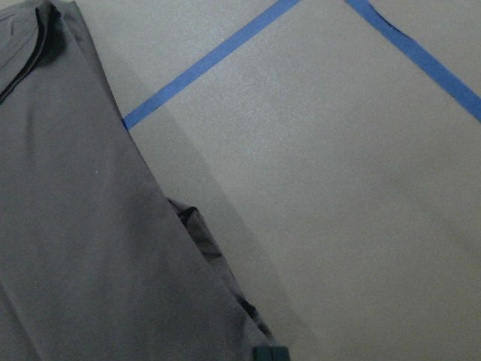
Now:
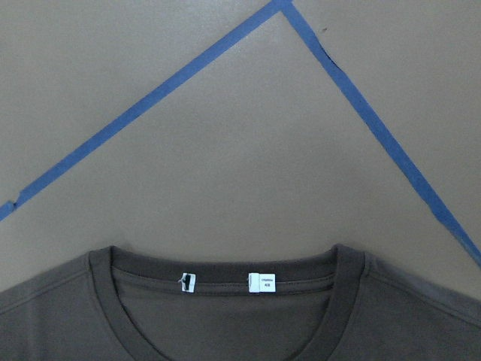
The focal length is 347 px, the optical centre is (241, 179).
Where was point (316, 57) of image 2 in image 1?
[372, 28]
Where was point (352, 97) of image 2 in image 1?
[424, 67]
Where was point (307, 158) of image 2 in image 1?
[374, 143]
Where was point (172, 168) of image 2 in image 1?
[195, 166]
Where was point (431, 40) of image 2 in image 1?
out of view
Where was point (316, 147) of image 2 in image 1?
[384, 129]
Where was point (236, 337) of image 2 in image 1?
out of view
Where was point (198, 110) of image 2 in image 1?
[229, 97]
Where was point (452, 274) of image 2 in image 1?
out of view
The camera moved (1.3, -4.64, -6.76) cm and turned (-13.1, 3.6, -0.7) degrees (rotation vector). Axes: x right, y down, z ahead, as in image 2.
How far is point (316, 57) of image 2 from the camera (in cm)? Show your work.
Match in image 1: (372, 28)
Lens distortion: small
Corrected for the turn = (372, 28) rotated by (13.1, -3.6, 0.7) degrees = (366, -72)
Shift in y = -72 - 57 = -129 px
Pixels from centre = -72 - 179 = -251 px
Depth = (focal length × move down - pixels from centre × move ahead) / shift = (347 × (-4.64) - (-251) × (-6.76)) / (-129) = (-1610.08 - 1696.76) / (-129) = -3306.84 / (-129) = 25.6 cm
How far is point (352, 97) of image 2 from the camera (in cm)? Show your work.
Match in image 1: (424, 67)
Lens distortion: small
Corrected for the turn = (424, 67) rotated by (13.1, -3.6, 0.7) degrees = (416, -21)
Shift in y = -21 - 97 = -118 px
Pixels from centre = -21 - 179 = -200 px
Depth = (focal length × move down - pixels from centre × move ahead) / shift = (347 × (-4.64) - (-200) × (-6.76)) / (-118) = (-1610.08 - 1352) / (-118) = -2962.08 / (-118) = 25.1 cm
